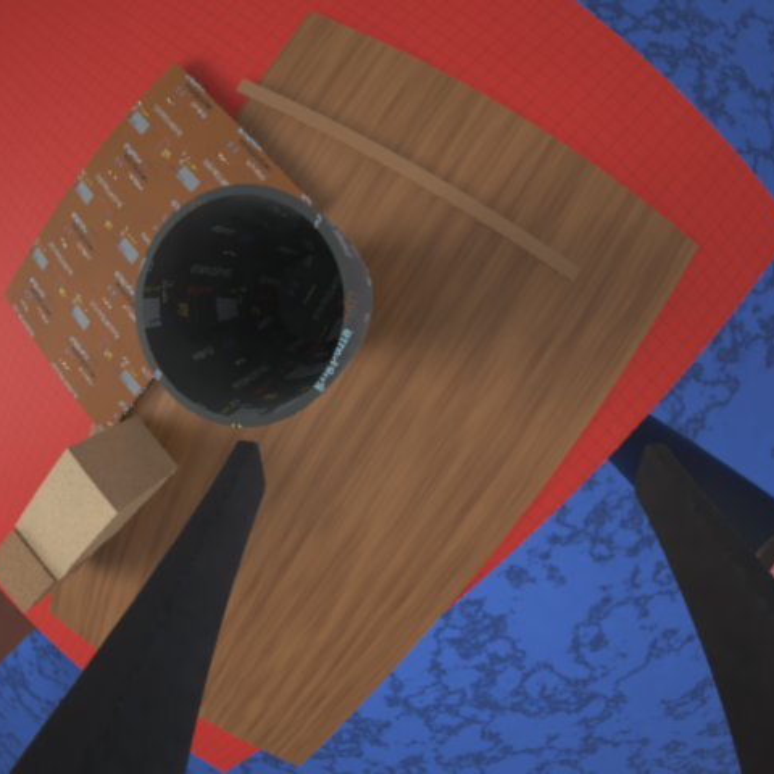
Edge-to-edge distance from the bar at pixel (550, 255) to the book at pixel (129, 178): 1.4cm
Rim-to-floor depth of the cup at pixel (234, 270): 12.3cm
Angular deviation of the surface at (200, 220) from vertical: 1 deg
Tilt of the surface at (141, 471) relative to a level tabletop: 90 deg
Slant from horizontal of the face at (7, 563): 18 deg
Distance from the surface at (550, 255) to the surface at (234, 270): 17.6cm
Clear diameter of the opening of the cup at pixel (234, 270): 8.0cm
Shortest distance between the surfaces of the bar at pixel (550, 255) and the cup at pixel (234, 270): 5.6cm
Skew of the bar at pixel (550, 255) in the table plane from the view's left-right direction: 31 deg
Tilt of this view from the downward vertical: 13 deg
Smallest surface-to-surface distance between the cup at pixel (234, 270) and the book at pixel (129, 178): 1.2cm
